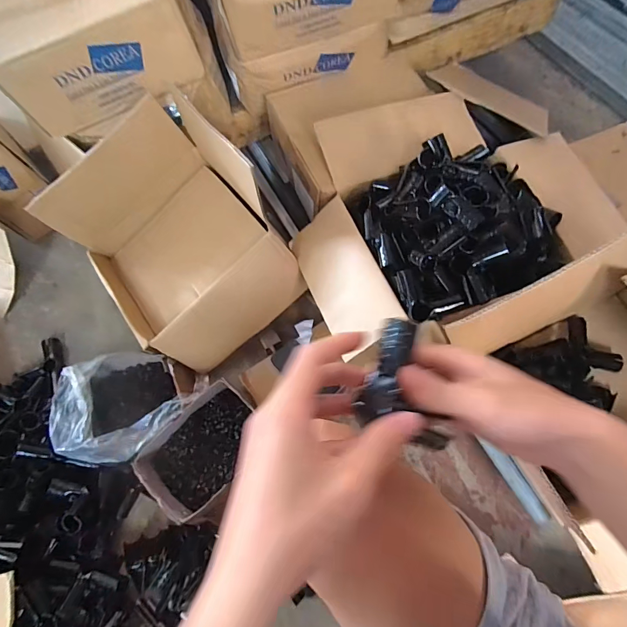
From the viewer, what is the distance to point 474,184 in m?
0.586

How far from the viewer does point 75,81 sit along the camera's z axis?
0.623 m

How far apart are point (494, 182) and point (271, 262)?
395mm

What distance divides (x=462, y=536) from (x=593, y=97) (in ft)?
4.122

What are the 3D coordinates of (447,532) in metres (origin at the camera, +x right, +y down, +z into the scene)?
(0.123, 0.202, 0.347)

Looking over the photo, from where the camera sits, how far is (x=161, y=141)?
73.0 cm

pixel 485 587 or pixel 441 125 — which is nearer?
pixel 485 587

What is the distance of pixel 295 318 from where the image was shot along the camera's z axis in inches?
32.46

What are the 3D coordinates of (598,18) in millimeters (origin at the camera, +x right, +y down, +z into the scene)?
(847, -878, 1119)

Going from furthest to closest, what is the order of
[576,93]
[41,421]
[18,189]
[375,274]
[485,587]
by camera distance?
[576,93]
[18,189]
[41,421]
[375,274]
[485,587]

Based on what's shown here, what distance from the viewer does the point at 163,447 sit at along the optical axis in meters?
0.690

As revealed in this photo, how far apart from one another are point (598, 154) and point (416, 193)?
30.59 inches

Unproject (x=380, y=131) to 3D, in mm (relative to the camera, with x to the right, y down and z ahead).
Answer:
(125, -340, 702)

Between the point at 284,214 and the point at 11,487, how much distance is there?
0.739 m

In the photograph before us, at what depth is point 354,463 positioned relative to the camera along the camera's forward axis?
0.206 meters

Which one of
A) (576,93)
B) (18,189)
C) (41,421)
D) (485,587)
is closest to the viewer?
(485,587)

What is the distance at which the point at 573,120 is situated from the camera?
105.3 centimetres

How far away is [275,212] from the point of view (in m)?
0.904

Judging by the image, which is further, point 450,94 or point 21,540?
point 450,94

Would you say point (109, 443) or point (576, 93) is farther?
point (576, 93)

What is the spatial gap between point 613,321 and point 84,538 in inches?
39.43

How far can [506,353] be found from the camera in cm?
68.2

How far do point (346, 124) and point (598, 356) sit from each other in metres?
0.613
